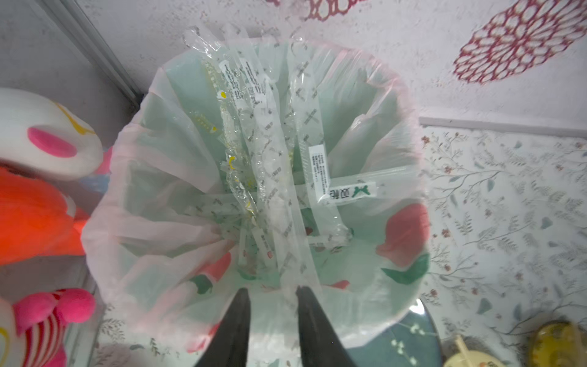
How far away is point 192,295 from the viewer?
0.130 metres

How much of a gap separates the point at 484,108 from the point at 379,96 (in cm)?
49.2

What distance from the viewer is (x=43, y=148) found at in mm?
215

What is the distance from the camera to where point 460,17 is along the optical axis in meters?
0.307

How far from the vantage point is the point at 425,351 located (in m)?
0.323

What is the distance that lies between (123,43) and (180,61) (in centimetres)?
34.2

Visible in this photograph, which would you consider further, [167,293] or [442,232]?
[442,232]

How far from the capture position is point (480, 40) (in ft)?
1.097

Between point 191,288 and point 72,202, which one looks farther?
point 72,202

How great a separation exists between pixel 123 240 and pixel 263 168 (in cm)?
10.3

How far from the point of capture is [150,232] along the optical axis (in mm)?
137

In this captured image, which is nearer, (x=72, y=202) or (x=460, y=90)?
(x=72, y=202)

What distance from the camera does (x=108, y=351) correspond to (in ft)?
1.069

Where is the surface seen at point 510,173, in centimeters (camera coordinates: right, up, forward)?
(49.7, 1.7, 44.0)

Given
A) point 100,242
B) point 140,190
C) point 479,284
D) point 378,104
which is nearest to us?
point 100,242

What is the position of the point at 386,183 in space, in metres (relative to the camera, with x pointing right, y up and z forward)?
(0.080, -0.001, 0.154)

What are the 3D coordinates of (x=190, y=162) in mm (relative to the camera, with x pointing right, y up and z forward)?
(-85, 17, 196)

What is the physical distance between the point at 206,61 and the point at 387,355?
17.73 inches

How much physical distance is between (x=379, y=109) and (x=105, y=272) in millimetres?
216

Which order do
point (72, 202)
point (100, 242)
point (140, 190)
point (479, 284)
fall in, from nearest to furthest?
point (100, 242)
point (140, 190)
point (72, 202)
point (479, 284)

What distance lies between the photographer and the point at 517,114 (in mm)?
476

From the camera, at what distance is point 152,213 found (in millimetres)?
155

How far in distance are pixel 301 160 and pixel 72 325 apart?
42.1 centimetres
